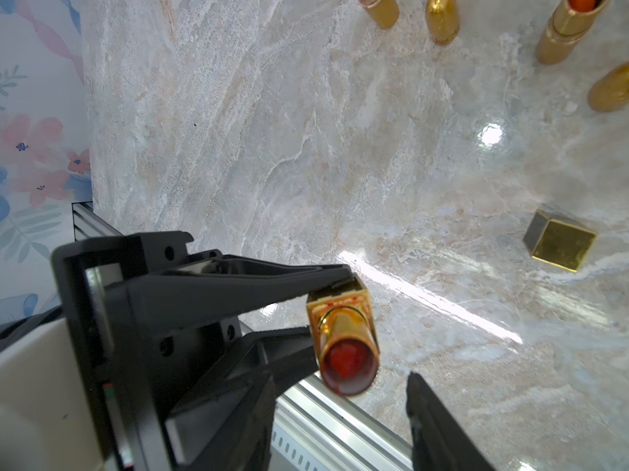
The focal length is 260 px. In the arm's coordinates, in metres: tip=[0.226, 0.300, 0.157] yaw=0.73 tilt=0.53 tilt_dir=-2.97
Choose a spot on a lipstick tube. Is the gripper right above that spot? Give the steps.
Lipstick tube: at (569, 25)
Where the gripper would land: (422, 269)
Gap right in the picture ≈ 0.068 m
Gap up in the picture ≈ 0.135 m
Picture right, in the arm's axes = (cos(yaw), sin(yaw)) = (cos(0.73), sin(0.73)) = (0.745, 0.667)
Picture up, in the arm's axes = (-sin(yaw), cos(yaw)) = (-0.667, 0.745)
Move = gap right * picture right + gap up * picture up = 0.068 * (0.745, 0.667) + 0.135 * (-0.667, 0.745) = (-0.039, 0.146) m
New position = tip + move = (0.226, 0.300) + (-0.039, 0.146) = (0.187, 0.446) m
Length of the move = sqrt((-0.039)^2 + 0.146^2) = 0.151 m
Lined up (within 0.02 m)? 0.151 >= 0.02, so no
